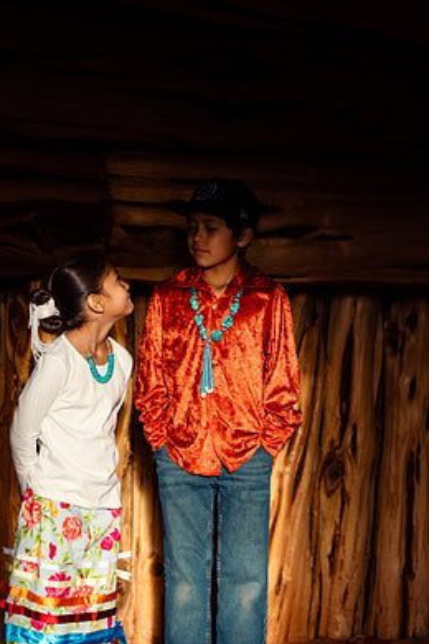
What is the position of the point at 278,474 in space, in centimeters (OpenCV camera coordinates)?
(30, 73, 489)

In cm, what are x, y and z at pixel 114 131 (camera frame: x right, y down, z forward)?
(-42, -80, 431)

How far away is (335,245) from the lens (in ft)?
15.2

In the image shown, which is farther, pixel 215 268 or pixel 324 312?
pixel 324 312

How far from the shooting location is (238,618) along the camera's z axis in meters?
3.99

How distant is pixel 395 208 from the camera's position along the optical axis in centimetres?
469

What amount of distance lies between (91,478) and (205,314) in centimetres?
79

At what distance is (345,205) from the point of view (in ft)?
15.2

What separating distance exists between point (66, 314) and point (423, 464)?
2.13 metres

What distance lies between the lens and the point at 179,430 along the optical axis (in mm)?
4012

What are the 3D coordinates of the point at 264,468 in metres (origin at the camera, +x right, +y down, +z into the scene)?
(0.20, 0.58, 4.04)

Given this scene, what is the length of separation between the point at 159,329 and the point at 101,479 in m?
0.66

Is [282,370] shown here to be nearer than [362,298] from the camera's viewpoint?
Yes

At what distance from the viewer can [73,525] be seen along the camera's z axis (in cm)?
379

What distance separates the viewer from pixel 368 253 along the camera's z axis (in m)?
4.66

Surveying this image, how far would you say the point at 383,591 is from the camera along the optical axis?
198 inches

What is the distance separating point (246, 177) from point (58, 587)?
1.93 metres

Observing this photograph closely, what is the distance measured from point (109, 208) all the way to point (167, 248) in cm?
30

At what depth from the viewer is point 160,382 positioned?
13.4 feet

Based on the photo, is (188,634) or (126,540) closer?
(188,634)

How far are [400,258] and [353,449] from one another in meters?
0.97
